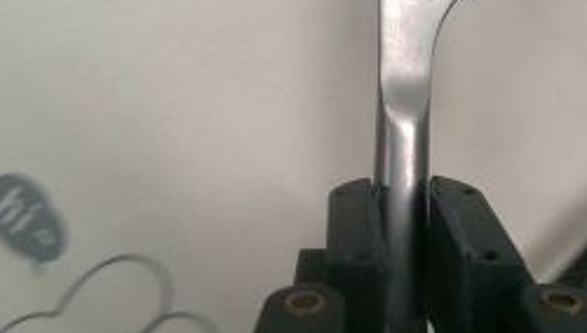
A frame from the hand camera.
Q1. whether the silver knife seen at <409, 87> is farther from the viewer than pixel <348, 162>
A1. No

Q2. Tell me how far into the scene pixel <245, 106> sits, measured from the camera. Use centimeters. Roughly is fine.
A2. Roughly 16 centimeters

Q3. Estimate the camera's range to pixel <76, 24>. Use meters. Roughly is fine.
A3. Roughly 0.17 meters

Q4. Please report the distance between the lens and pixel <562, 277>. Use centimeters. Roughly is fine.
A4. Roughly 12 centimeters

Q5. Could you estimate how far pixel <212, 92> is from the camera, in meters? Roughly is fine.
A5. Roughly 0.16 meters

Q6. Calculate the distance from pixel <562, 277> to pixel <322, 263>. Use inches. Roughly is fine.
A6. Roughly 3 inches

